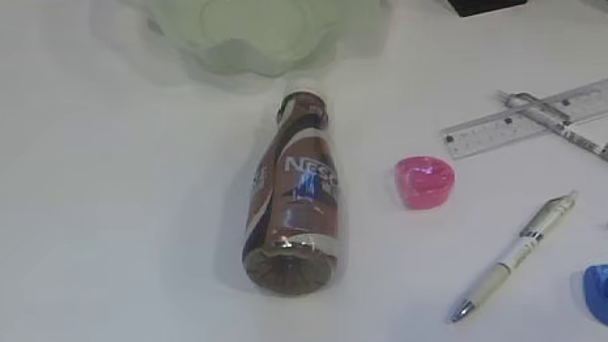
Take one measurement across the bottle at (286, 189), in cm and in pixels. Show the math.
Physical span ~ 5.6 cm
Opposite edges: (253, 184), (339, 197)
Apparent span = sqrt((339 - 253)**2 + (197 - 184)**2) = 87 px
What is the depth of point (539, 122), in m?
0.51
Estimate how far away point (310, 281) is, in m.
0.40
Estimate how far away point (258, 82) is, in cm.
51.9
